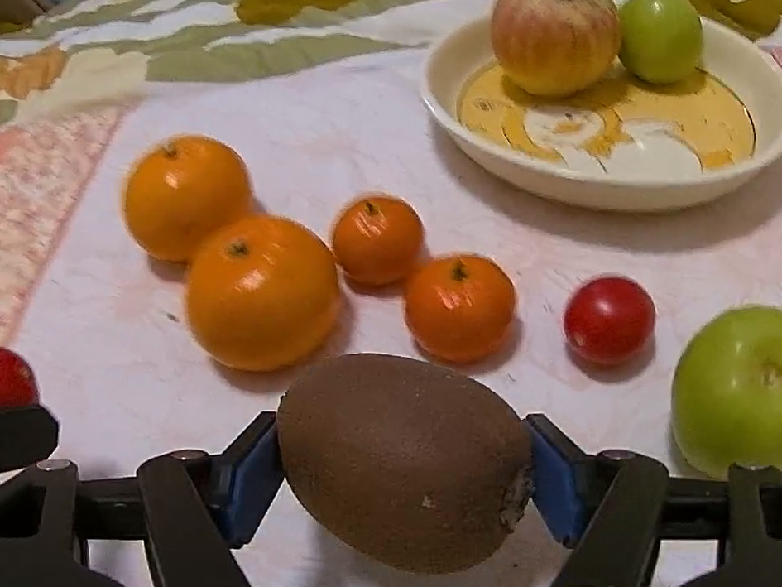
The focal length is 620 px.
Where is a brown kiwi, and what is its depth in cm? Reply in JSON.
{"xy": [402, 458], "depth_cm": 11.3}
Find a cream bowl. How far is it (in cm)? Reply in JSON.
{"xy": [605, 176], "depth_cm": 22.7}
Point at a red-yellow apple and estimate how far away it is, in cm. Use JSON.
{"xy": [555, 31], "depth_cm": 27.8}
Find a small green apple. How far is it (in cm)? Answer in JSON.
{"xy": [660, 33], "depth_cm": 29.5}
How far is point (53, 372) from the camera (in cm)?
24.1
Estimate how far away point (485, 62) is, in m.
0.348
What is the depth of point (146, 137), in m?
0.368
